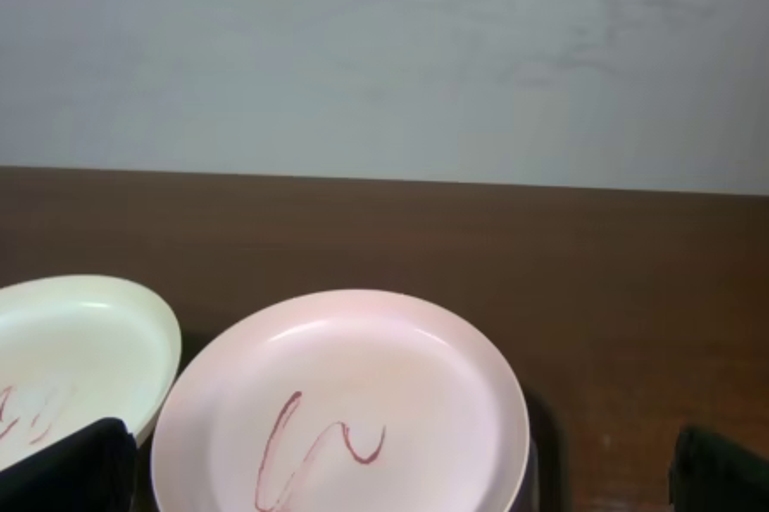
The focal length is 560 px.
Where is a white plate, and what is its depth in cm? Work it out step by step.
Pixel: (343, 430)
Edges: (159, 424), (526, 424)
Span in pixels = 526 - 159 = 367 px
Actual span ≈ 18.1 cm
Depth = focal length * actual span / span in pixels = 560 * 18.1 / 367 = 27.6 cm
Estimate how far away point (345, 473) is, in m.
0.272
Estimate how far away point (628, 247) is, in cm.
47.3
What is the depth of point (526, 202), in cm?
54.7
